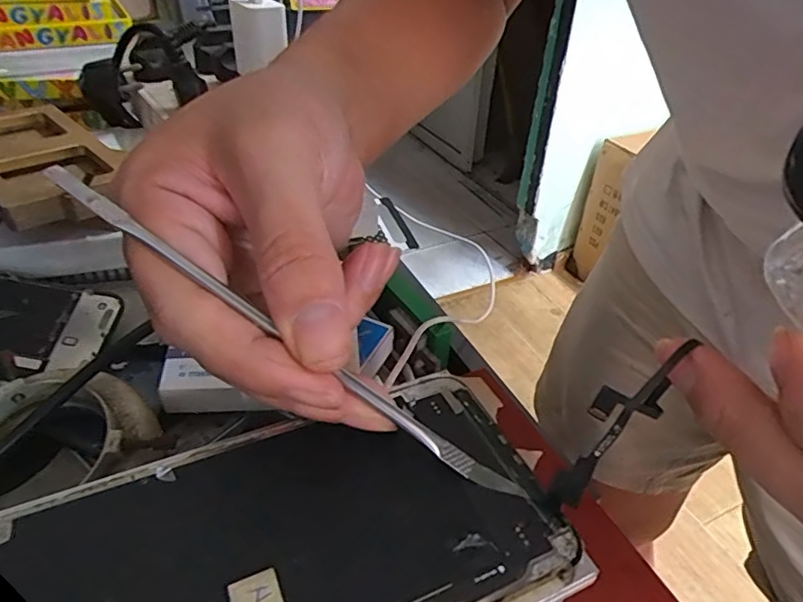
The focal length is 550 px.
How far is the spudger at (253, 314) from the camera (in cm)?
16.2
